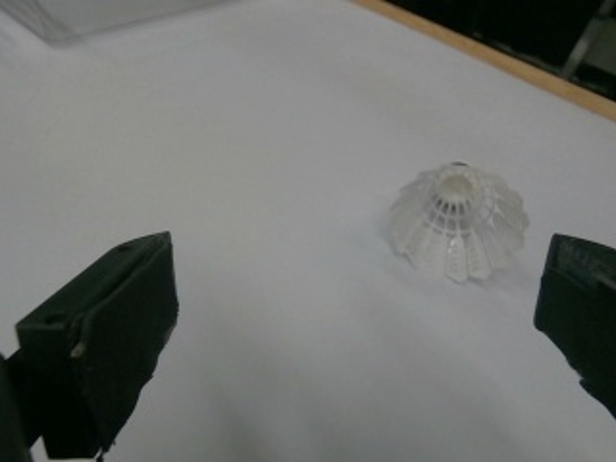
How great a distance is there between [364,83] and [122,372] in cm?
33.1

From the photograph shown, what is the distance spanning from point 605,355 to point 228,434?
130 millimetres

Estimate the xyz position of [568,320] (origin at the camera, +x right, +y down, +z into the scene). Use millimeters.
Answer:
(51, 18, 81)

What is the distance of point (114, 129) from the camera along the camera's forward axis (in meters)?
0.272

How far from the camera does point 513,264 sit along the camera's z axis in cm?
23.1

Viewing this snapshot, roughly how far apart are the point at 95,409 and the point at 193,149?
224mm

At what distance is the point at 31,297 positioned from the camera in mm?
186

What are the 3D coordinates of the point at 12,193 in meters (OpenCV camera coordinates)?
(-0.159, -0.020, 0.226)

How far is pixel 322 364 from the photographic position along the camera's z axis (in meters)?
0.180

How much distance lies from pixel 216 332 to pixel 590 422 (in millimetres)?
164

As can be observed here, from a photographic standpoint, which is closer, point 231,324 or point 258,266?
point 231,324

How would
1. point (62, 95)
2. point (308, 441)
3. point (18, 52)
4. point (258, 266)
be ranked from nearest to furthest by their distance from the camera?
point (308, 441), point (258, 266), point (62, 95), point (18, 52)

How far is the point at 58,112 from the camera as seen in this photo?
0.911 ft

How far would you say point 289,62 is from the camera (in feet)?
1.187

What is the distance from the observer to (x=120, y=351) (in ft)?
0.222

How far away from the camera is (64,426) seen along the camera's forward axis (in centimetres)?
6.3

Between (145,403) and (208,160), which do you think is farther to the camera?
(208,160)
